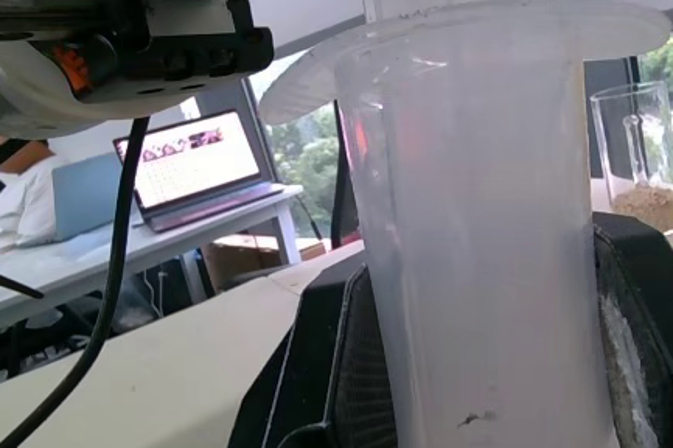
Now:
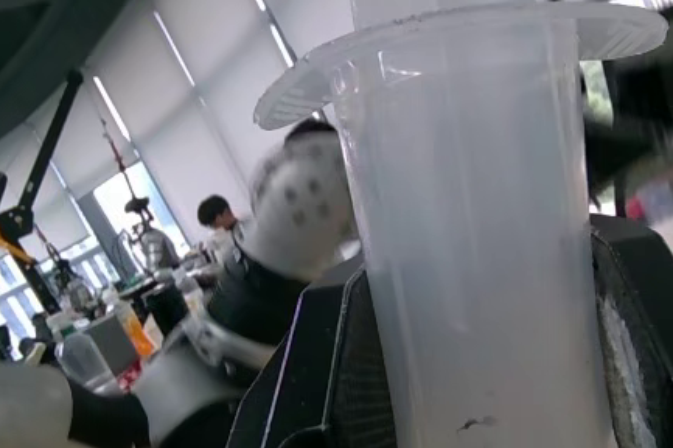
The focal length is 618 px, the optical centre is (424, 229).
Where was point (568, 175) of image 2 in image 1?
moved
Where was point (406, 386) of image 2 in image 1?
moved
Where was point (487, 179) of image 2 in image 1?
moved
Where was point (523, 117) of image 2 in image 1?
moved
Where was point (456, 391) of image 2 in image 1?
moved
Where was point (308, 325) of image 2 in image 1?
on the gripper
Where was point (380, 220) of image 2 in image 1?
moved
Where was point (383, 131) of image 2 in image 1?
moved
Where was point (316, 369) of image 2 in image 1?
on the gripper
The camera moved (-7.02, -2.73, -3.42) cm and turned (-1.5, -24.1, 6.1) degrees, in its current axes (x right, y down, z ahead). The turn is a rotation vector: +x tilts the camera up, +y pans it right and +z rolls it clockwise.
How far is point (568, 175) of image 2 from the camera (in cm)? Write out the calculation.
In image 1: it moved, so can't triangulate
Depth by eye ~ 8.1 cm
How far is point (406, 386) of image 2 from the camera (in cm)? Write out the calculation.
In image 1: it moved, so can't triangulate
Depth by eye ~ 8.5 cm
